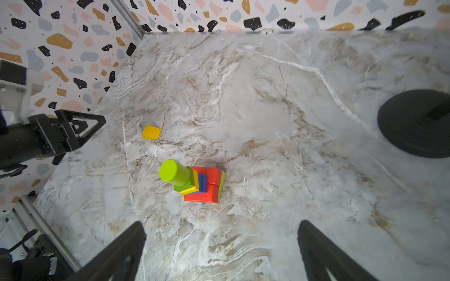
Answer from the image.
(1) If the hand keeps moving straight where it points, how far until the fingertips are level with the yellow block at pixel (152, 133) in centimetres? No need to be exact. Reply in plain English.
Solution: 34 centimeters along the approach axis.
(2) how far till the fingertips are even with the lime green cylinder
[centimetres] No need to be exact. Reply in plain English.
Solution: Approx. 11 centimeters.
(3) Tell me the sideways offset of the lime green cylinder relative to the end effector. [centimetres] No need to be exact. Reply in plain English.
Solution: About 6 centimeters to the left, I think.
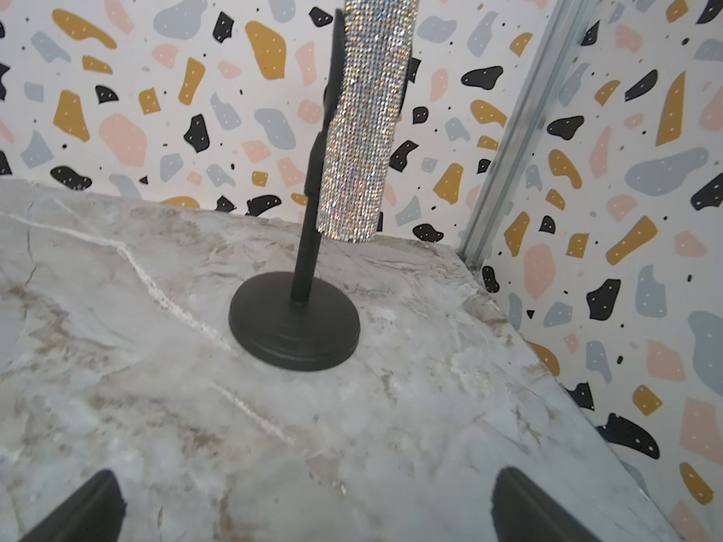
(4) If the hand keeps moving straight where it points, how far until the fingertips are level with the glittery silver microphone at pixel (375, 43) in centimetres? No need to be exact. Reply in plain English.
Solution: 16 centimeters along the approach axis.
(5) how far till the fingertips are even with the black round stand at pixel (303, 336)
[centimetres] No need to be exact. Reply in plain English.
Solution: Approx. 18 centimeters.
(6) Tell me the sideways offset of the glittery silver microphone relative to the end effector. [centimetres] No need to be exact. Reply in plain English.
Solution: About 4 centimeters to the right, I think.
